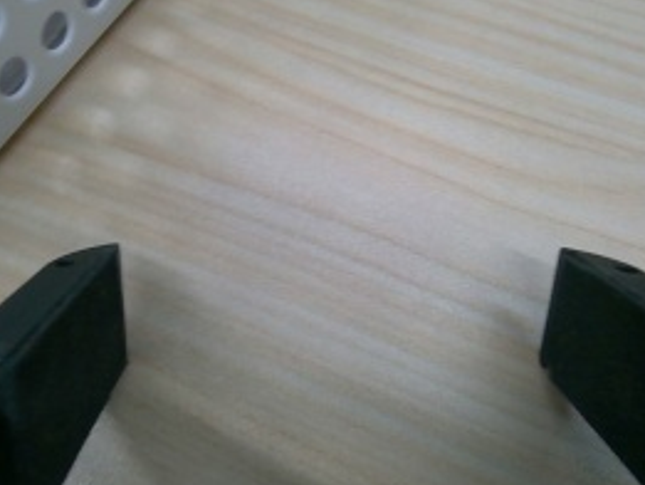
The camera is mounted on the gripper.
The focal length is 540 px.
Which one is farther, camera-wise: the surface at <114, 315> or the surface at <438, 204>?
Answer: surface at <438, 204>
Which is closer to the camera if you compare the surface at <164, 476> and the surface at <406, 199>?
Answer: surface at <164, 476>
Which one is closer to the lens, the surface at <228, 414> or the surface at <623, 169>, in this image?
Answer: surface at <228, 414>
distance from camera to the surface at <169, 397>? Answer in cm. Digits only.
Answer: 10.1
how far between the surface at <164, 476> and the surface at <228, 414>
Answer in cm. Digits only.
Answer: 1.6
